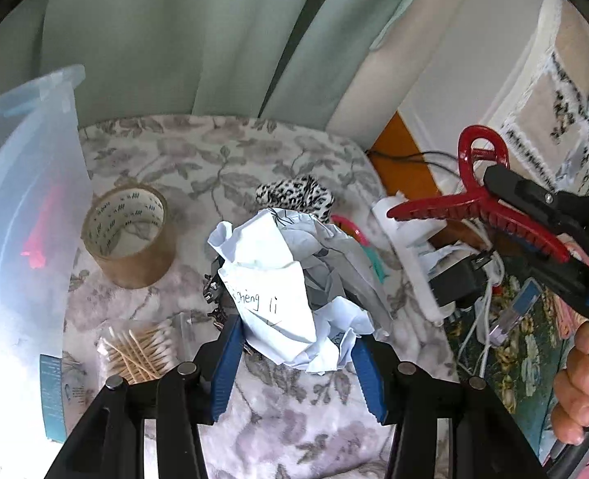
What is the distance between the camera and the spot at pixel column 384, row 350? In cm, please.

8.6

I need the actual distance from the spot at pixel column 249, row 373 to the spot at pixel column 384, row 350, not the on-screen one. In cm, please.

14.9

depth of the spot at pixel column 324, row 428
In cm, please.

18.0

